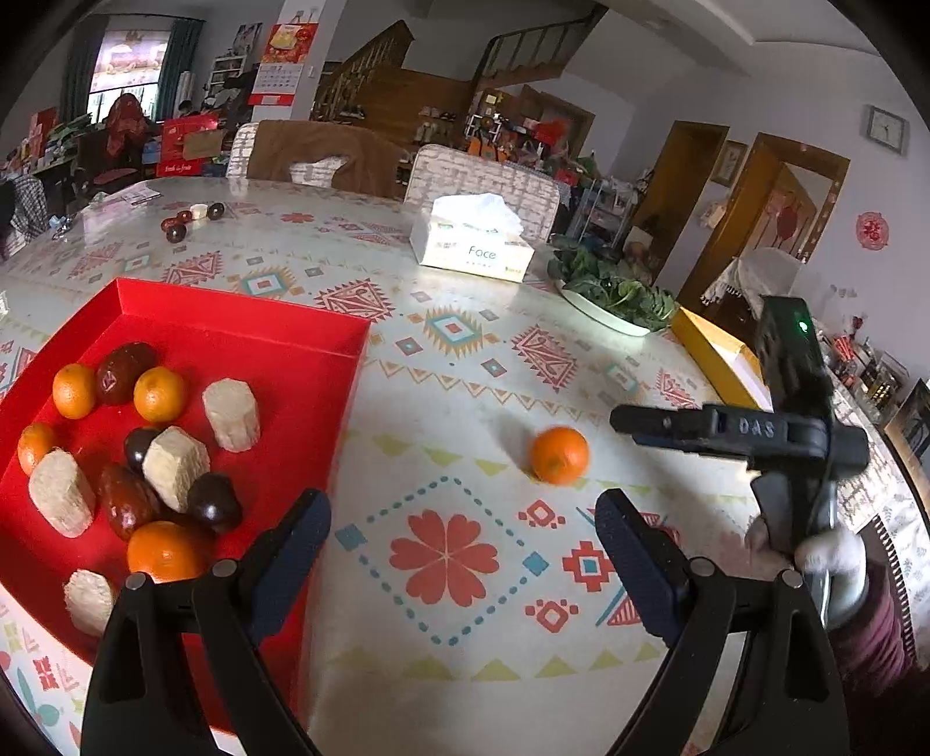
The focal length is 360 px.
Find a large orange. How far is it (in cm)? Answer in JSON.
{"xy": [560, 450], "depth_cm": 19.9}
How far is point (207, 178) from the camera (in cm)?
52.9
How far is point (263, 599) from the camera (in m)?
0.061
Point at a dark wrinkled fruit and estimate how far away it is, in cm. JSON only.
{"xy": [214, 505], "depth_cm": 11.9}
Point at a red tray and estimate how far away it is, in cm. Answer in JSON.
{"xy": [298, 358], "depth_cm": 22.7}
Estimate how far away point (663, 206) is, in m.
2.994
